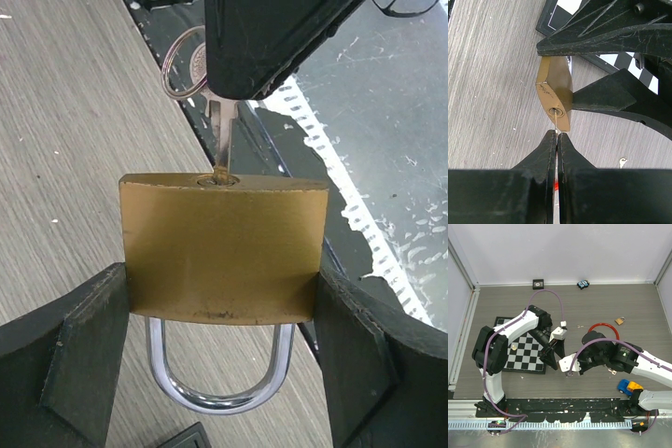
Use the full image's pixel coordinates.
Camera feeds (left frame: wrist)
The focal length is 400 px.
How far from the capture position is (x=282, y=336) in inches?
6.01

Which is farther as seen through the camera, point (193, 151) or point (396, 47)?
point (396, 47)

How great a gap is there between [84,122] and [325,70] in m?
0.256

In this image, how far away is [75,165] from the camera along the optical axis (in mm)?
282

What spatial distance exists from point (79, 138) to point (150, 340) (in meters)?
0.188

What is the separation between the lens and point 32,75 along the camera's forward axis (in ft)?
0.943

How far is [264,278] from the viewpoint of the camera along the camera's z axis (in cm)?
13.2

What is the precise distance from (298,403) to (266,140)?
21.7cm

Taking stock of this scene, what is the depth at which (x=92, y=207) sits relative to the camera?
0.914ft

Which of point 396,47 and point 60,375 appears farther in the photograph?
point 396,47

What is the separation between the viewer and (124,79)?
12.54 inches

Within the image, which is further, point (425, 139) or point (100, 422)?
point (425, 139)

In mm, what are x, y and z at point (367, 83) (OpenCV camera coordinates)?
(157, -154, 440)

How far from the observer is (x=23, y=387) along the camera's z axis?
6.9 cm

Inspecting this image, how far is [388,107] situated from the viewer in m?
0.444

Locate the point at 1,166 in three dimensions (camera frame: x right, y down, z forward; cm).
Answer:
(-14.4, -3.7, 26.1)

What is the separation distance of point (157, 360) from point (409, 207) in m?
0.340
